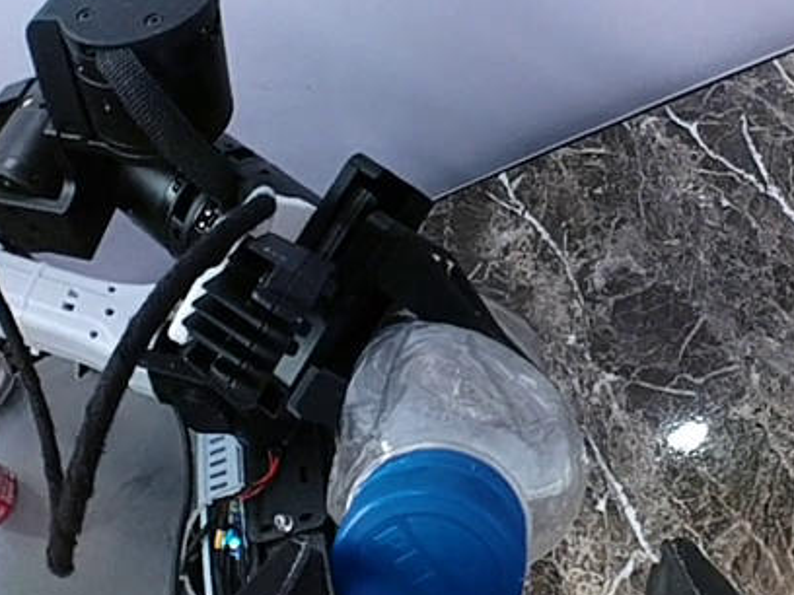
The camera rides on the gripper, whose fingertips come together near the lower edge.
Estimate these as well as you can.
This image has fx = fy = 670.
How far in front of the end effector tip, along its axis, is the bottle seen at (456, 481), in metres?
0.007
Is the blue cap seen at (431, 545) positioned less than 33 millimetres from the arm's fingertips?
Yes
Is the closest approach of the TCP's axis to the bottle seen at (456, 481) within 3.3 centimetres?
Yes
